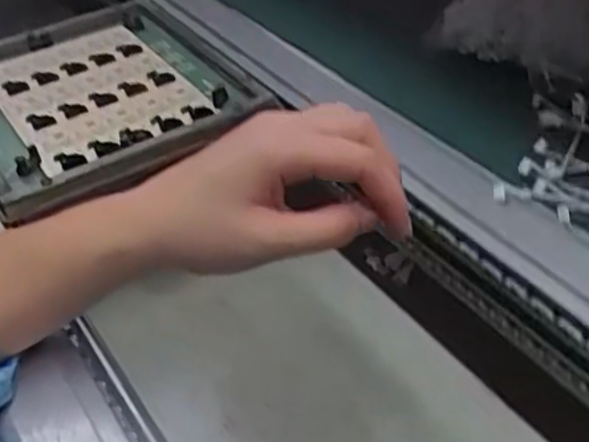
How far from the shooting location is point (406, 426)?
479mm

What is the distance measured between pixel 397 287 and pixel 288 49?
0.208m

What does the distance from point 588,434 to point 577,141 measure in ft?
0.690

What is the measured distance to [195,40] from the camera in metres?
0.655

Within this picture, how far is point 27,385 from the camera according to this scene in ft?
1.274

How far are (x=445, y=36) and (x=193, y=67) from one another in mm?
195

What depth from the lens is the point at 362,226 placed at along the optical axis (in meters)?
0.372

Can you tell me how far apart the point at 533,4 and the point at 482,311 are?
22.8 cm

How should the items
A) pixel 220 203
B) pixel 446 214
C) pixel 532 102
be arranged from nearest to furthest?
pixel 220 203 < pixel 446 214 < pixel 532 102

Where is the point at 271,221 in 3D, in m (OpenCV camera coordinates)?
(-0.010, 0.000, 0.358)

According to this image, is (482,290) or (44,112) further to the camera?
(44,112)

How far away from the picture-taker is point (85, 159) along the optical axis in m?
0.537

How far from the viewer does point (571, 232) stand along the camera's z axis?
443mm

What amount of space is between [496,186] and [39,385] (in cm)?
27.0

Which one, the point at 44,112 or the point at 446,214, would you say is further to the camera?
the point at 44,112

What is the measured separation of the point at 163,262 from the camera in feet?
1.227

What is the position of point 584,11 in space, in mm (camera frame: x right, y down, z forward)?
(196, -142, 527)

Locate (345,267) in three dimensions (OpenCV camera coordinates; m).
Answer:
(0.037, 0.034, 0.576)

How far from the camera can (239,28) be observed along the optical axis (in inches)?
26.18

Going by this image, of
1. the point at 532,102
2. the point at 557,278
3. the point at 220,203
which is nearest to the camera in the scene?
the point at 220,203

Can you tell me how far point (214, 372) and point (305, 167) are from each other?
212 millimetres

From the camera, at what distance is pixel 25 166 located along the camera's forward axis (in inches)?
20.86

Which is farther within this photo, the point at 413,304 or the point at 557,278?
the point at 413,304
